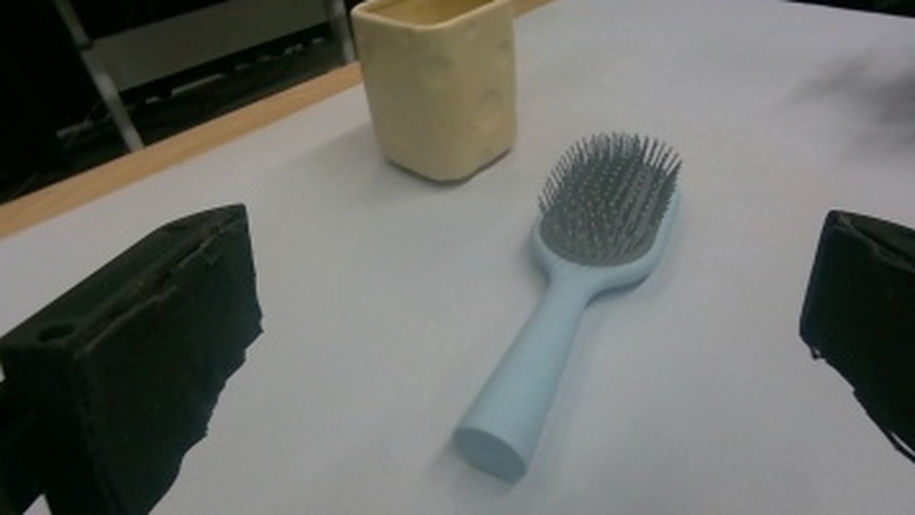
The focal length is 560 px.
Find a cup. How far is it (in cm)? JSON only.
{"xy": [434, 29], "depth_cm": 31.4}
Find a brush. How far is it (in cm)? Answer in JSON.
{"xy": [611, 193], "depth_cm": 30.6}
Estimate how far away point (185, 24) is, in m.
1.651
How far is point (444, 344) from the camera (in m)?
0.273
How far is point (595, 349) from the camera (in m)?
0.264
